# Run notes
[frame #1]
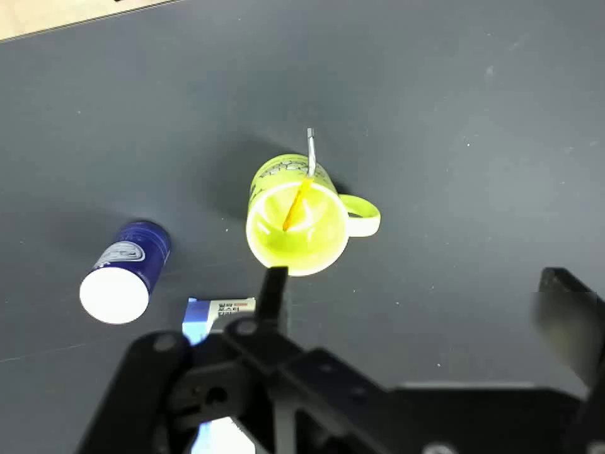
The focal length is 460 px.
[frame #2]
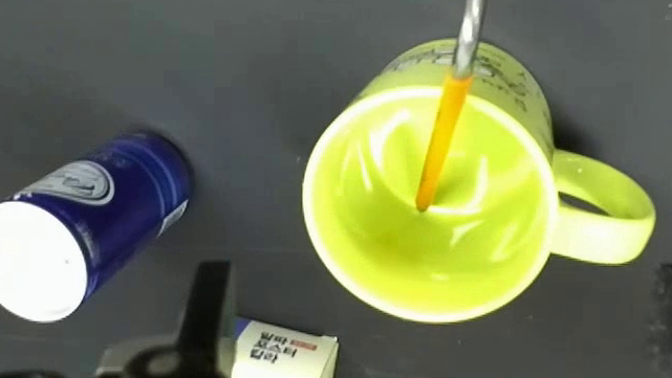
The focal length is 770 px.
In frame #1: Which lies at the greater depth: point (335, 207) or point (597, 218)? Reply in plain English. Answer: Looking at point (335, 207) and point (597, 218), the one further back is point (597, 218).
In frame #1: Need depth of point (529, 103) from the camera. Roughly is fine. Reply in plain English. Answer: The depth of point (529, 103) is 0.46m.
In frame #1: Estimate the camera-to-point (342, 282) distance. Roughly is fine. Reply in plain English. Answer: Point (342, 282) sits 0.52m from the camera.
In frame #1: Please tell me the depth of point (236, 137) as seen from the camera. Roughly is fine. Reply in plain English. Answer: The distance from the camera to point (236, 137) is 0.45m.
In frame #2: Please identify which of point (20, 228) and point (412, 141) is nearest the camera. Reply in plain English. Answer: Between point (20, 228) and point (412, 141), the one more in the foreground is point (20, 228).
